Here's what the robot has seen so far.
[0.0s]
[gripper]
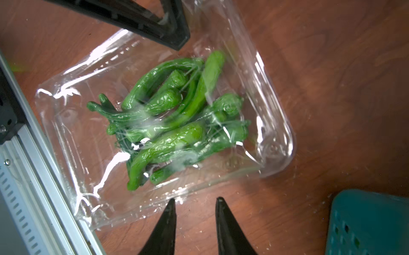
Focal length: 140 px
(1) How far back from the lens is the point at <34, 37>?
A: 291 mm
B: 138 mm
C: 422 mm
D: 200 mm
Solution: D
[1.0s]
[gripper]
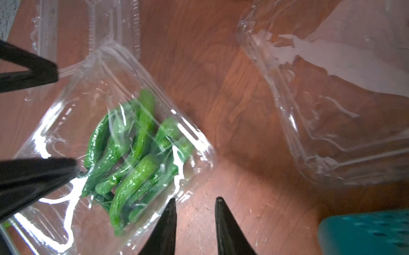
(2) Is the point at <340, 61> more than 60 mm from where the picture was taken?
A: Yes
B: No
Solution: A
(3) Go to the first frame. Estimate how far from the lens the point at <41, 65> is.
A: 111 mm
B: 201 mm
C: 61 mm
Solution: B
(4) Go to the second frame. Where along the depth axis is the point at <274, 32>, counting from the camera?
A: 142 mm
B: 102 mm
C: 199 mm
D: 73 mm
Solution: A
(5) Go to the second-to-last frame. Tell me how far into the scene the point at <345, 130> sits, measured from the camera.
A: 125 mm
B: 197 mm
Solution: A
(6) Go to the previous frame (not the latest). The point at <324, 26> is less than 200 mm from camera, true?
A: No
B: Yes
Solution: B
